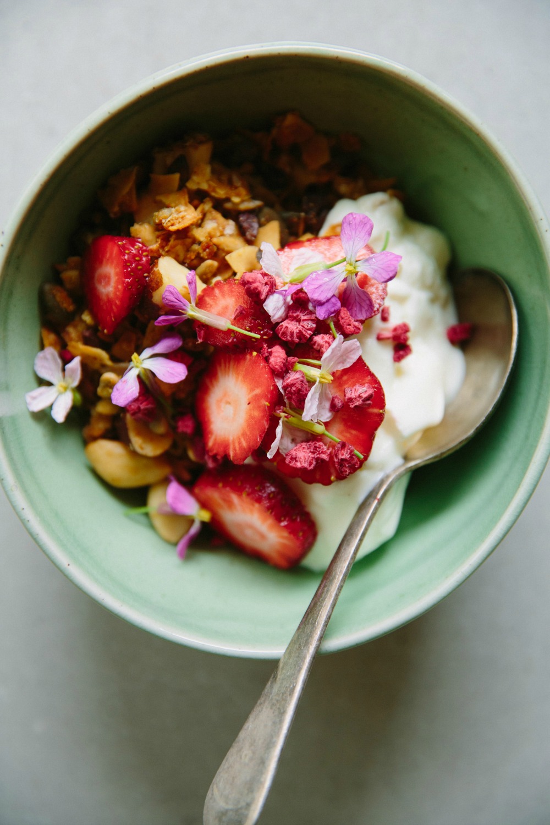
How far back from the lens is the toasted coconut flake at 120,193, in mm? The toasted coconut flake at 120,193 sits about 216 mm away.
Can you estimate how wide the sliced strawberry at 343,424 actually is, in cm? Looks like 2.6 cm.
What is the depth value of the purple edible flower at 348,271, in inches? Maybe 7.9 in.
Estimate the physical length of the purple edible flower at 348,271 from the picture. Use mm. About 26 mm.
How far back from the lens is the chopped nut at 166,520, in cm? Roughly 22.8 cm.
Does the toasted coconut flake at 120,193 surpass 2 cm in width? No
